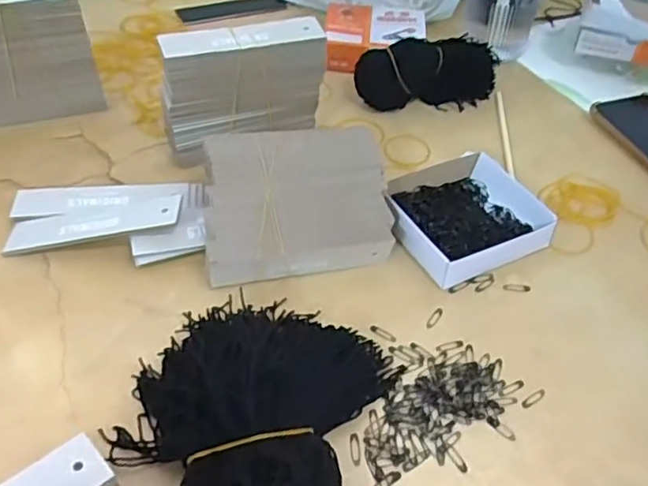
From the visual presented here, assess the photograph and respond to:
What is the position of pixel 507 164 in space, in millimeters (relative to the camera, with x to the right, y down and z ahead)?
(167, -72, 556)

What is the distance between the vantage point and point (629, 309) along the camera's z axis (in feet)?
1.420

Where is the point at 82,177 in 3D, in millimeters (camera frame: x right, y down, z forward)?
(-198, -54, 522)

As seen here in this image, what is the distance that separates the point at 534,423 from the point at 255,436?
0.167 meters

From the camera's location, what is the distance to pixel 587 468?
1.127 ft

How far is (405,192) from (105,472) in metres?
0.304

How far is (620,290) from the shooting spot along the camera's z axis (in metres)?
0.448

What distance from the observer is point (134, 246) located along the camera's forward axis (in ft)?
1.463

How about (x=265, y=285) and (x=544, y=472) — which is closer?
(x=544, y=472)

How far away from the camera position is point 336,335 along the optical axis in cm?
39.1

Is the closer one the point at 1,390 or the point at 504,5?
the point at 1,390

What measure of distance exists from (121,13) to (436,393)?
0.569 m

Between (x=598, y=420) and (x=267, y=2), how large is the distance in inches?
24.34

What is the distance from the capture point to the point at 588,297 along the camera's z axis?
441 mm

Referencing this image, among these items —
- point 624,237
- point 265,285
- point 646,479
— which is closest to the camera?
point 646,479

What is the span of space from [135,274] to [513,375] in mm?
265

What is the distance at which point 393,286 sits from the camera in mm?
446

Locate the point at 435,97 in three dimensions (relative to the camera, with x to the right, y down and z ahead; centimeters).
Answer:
(11.3, -14.8, 62.4)

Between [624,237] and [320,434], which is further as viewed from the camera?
[624,237]

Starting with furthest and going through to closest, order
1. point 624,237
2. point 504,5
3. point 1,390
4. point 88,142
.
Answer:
1. point 504,5
2. point 88,142
3. point 624,237
4. point 1,390

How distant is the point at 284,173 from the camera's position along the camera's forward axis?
1.487 feet

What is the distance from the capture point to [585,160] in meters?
0.556

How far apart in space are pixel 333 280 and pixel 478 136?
24.0 cm
